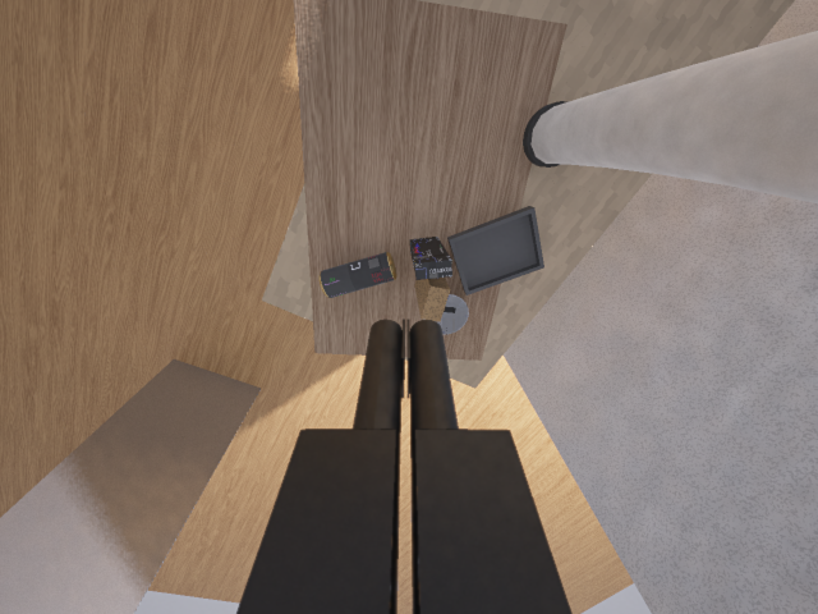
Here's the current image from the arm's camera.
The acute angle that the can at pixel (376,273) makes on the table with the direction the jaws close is 16°.
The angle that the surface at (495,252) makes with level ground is 0°.
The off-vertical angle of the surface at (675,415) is 0°.
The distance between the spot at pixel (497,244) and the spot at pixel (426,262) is 8 in.
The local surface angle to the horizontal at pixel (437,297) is 0°.
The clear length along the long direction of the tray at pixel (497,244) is 6 in.
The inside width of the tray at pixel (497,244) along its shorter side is 4 in.
